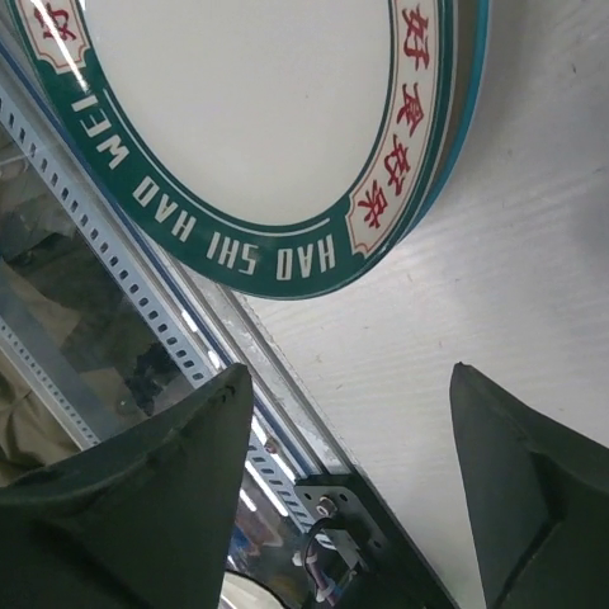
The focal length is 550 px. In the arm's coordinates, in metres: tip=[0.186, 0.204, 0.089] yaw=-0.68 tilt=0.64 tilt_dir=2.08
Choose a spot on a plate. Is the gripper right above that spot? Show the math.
Plate: pixel (267, 117)
Spot straight below the gripper: (457, 252)
Gap right in the picture ≈ -0.076 m
Gap up in the picture ≈ 0.038 m
Picture right, in the arm's axes = (cos(yaw), sin(yaw)) = (cos(-0.68), sin(-0.68)) = (0.778, -0.629)
Picture up, in the arm's axes = (-sin(yaw), cos(yaw)) = (0.629, 0.778)
Move = gap right × picture right + gap up × picture up = -0.076 × (0.778, -0.629) + 0.038 × (0.629, 0.778) = (-0.035, 0.077) m
New position = tip + move = (0.186, 0.204) + (-0.035, 0.077) = (0.151, 0.281) m
Distance to move = √((-0.035)² + 0.077²) = 0.085 m
Lined up (within 0.02 m)? 0.085 ≥ 0.02, so no
